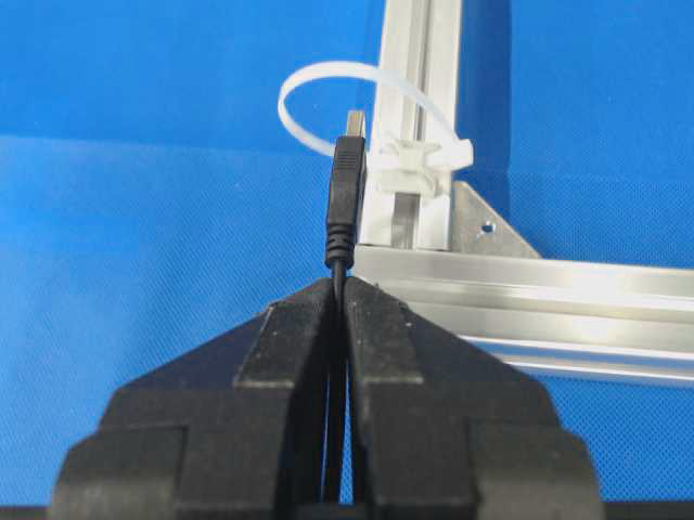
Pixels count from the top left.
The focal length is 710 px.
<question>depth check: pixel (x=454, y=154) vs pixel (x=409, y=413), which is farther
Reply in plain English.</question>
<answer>I'd go with pixel (x=454, y=154).</answer>
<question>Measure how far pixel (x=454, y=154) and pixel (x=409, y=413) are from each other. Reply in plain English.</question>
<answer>I'd say 16.2 centimeters.</answer>
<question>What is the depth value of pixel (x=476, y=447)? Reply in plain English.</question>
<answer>About 7.0 centimeters from the camera.</answer>
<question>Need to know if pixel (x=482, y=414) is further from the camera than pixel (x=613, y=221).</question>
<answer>no</answer>
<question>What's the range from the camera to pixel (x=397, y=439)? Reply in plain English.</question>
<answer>7.2 centimeters, roughly.</answer>
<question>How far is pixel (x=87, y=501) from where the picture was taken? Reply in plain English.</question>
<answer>Roughly 6.4 centimeters from the viewpoint.</answer>
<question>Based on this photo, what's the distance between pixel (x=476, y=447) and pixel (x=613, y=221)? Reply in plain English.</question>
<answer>Approximately 20.6 centimeters.</answer>
